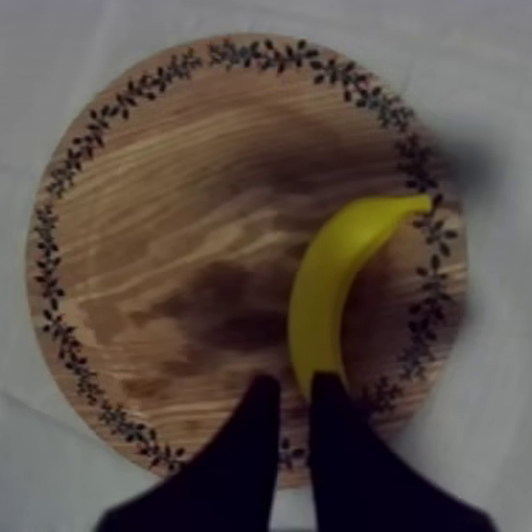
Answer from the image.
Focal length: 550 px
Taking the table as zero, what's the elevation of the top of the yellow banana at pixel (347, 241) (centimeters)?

3.7 cm

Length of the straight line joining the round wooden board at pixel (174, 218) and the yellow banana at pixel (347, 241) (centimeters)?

12.2 cm

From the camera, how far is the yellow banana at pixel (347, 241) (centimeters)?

30.9 cm

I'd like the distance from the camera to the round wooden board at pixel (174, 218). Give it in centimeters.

35.6 cm

